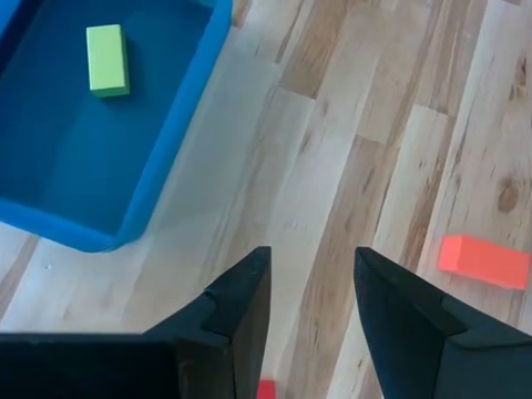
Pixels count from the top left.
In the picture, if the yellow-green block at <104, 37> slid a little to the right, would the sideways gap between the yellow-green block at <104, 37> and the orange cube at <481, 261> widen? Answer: No.
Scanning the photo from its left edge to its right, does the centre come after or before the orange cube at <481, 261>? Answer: Before.
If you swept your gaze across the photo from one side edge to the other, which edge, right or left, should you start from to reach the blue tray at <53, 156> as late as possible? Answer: Right.
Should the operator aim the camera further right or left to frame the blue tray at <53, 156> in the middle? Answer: Left.
